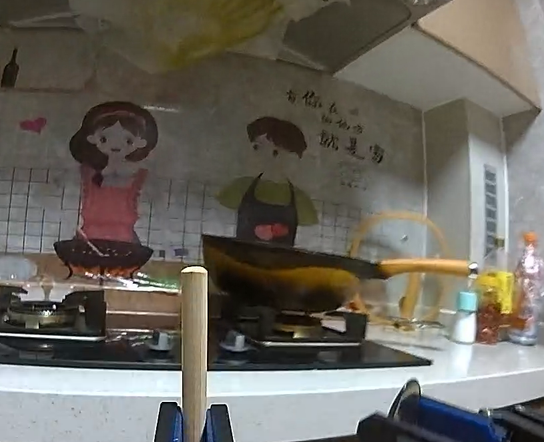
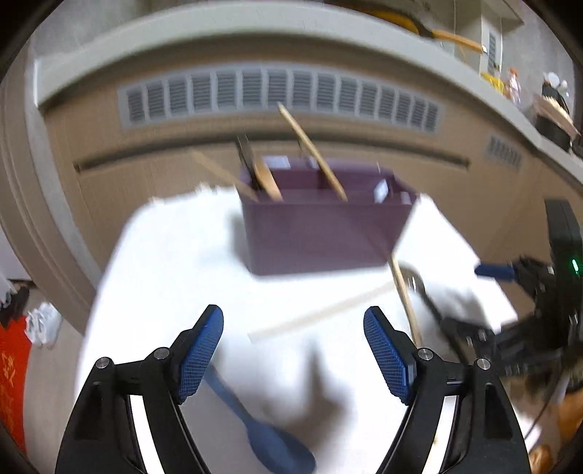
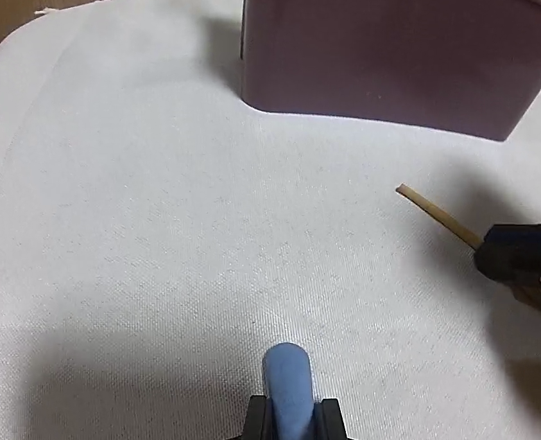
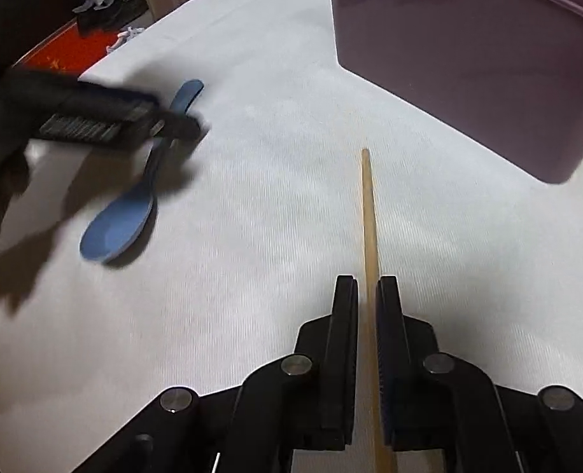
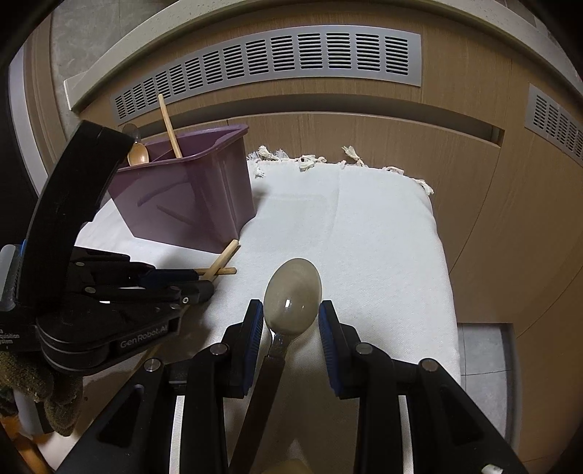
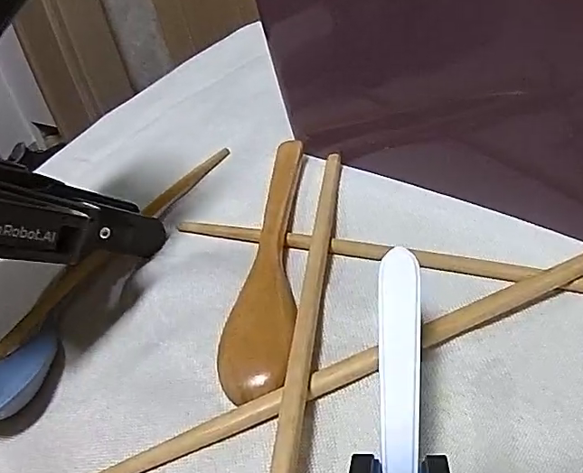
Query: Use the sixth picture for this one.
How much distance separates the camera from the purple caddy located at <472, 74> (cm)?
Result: 18.4 cm.
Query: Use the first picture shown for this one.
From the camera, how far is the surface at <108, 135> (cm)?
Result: 86.5 cm.
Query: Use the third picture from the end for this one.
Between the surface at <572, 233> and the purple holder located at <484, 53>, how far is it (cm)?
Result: 10.4 cm.
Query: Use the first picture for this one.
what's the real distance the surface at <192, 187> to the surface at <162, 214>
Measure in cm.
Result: 9.5 cm.
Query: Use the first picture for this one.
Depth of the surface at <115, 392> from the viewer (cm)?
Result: 29.4 cm.
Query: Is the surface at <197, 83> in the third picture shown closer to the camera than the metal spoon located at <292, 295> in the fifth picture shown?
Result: No.
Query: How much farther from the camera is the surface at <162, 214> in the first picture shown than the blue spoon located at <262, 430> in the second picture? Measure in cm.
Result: 77.2 cm.
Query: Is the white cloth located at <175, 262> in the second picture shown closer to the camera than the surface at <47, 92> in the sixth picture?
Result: Yes.
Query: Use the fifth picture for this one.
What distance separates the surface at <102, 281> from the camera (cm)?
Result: 11.2 cm.
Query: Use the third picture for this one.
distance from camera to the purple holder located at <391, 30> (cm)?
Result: 16.9 cm.
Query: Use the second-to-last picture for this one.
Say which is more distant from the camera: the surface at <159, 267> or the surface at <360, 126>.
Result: The surface at <360, 126>.
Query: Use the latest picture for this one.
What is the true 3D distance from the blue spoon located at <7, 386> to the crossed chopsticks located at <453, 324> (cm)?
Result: 17.3 cm.
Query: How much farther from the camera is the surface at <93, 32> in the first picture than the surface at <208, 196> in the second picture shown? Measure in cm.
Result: 48.5 cm.
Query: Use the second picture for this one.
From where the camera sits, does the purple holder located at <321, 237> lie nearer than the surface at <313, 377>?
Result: No.
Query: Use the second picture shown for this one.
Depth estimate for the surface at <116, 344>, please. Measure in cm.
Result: 15.7 cm.
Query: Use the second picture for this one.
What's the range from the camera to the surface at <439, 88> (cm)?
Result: 27.7 cm.
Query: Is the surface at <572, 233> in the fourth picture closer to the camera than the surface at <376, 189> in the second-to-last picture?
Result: Yes.
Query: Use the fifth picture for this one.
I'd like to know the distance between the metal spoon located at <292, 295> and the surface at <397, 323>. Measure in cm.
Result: 8.8 cm.
